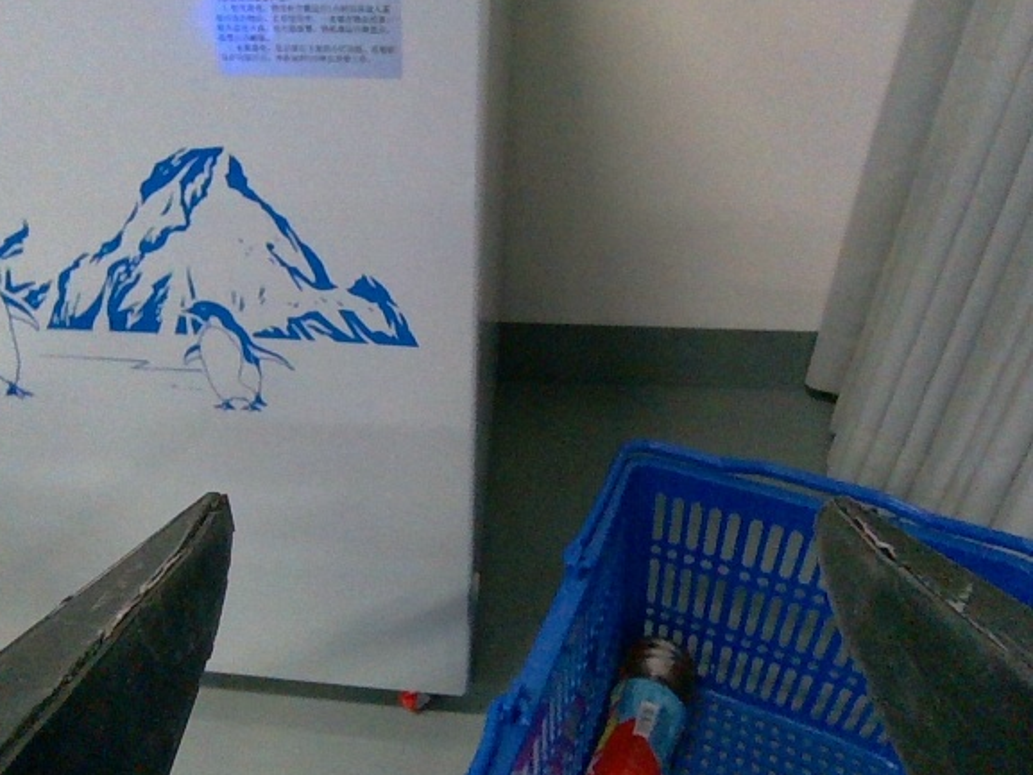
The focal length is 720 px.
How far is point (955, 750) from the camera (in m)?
0.076
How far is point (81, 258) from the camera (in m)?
0.440
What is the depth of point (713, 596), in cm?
62.6
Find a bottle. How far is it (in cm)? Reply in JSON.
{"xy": [648, 700], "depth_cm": 58.1}
